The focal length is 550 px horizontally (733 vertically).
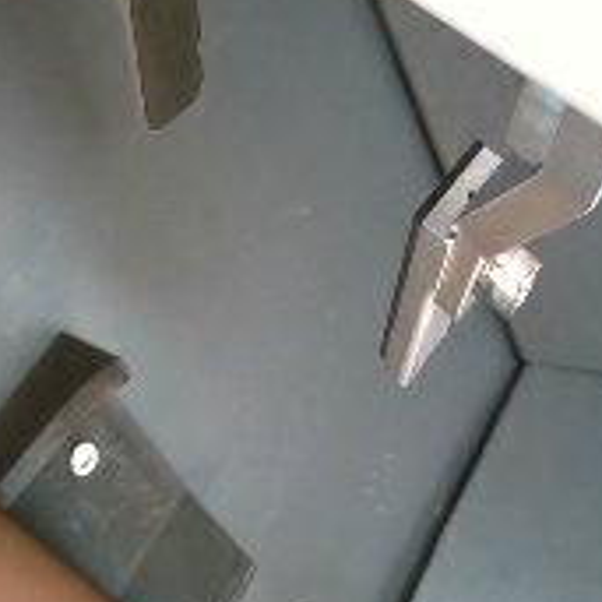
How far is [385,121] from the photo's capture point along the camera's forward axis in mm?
317

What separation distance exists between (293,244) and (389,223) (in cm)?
6.7

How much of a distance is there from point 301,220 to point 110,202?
0.325 feet

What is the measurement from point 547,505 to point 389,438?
11.0 cm

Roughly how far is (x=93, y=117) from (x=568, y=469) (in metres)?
0.32

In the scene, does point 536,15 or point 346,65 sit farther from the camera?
point 346,65

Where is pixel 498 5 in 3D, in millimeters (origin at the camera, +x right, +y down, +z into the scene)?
(29, -33, 84)

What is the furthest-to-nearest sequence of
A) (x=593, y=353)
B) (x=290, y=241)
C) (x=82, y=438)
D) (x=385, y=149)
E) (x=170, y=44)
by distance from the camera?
(x=593, y=353) → (x=385, y=149) → (x=290, y=241) → (x=82, y=438) → (x=170, y=44)

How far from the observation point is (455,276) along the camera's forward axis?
116 millimetres

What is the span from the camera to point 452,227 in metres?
0.11

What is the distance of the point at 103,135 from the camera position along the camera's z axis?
0.734ft

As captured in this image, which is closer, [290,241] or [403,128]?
[290,241]

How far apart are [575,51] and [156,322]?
192 mm

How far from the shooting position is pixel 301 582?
292mm

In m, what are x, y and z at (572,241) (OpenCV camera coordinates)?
(0.164, -0.027, 0.348)

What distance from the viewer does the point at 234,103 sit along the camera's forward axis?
10.23 inches

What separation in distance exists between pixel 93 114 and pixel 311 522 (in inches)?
7.43

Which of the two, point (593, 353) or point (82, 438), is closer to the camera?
point (82, 438)

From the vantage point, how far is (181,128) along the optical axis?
0.801 ft

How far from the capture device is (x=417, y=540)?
345 millimetres

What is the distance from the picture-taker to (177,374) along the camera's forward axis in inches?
9.71

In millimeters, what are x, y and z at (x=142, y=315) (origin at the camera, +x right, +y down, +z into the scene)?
(-69, 5, 236)

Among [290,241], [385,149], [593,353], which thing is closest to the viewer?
[290,241]
